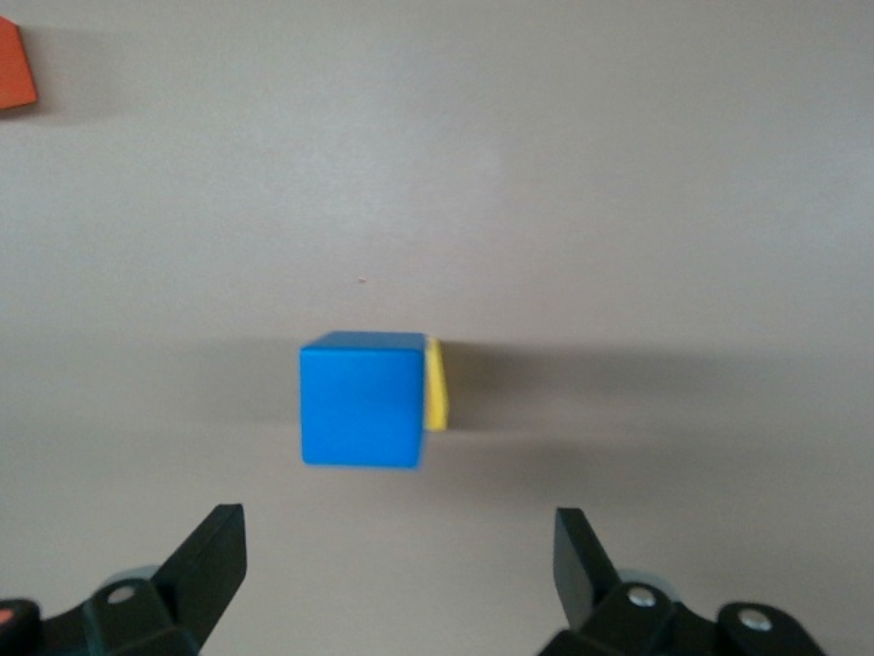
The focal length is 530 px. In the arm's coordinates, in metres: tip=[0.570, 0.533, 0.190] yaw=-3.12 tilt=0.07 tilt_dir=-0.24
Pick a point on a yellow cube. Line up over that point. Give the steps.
Yellow cube: at (436, 386)
Spot straight below the gripper: (437, 403)
Error right in the picture ~ -0.001 m
Error up in the picture ~ 0.010 m
Picture right, in the arm's axes = (cos(yaw), sin(yaw)) = (cos(-3.12), sin(-3.12)) = (-1.000, -0.022)
Picture up, in the arm's axes = (-sin(yaw), cos(yaw)) = (0.022, -1.000)
Move = error right * picture right + error up * picture up = -0.001 * (-1.000, -0.022) + 0.010 * (0.022, -1.000) = (0.001, -0.010) m
Goal = tip + move = (0.570, 0.533) + (0.001, -0.010) = (0.571, 0.523) m
Length of the move = sqrt(0.001**2 + (-0.010)**2) = 0.010 m
Lined up already (within 0.02 m)? 0.010 < 0.02, so yes
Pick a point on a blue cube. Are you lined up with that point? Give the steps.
Blue cube: at (362, 399)
Spot straight below the gripper: (437, 403)
Error right in the picture ~ -0.020 m
Error up in the picture ~ 0.028 m
Picture right, in the arm's axes = (cos(yaw), sin(yaw)) = (cos(-3.12), sin(-3.12)) = (-1.000, -0.022)
Picture up, in the arm's axes = (-sin(yaw), cos(yaw)) = (0.022, -1.000)
Move = error right * picture right + error up * picture up = -0.020 * (-1.000, -0.022) + 0.028 * (0.022, -1.000) = (0.021, -0.028) m
Goal = tip + move = (0.570, 0.533) + (0.021, -0.028) = (0.591, 0.505) m
Length of the move = sqrt(0.021**2 + (-0.028)**2) = 0.035 m
Lined up (within 0.02 m)? 0.035 >= 0.02, so no
